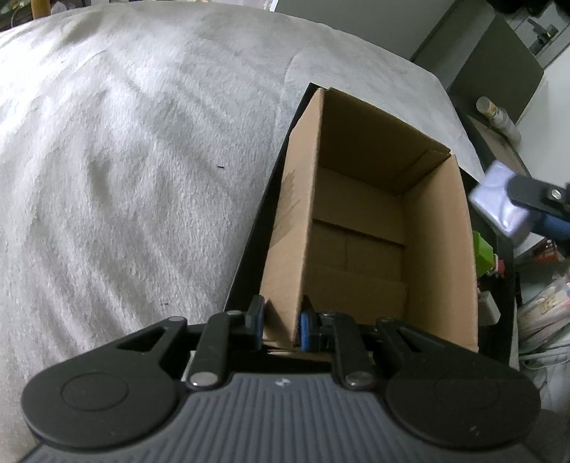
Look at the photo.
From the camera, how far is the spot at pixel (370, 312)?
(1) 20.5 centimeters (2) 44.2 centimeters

1

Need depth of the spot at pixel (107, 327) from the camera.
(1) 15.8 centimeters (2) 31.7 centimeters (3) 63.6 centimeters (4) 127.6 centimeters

1

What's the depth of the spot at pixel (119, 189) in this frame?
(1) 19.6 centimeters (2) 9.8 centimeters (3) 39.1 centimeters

1

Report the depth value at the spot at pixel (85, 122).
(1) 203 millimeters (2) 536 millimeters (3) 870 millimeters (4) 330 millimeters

1

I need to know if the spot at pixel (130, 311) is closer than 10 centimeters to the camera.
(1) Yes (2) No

2

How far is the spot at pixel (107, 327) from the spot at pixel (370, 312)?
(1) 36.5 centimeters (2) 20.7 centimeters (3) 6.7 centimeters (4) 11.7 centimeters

2

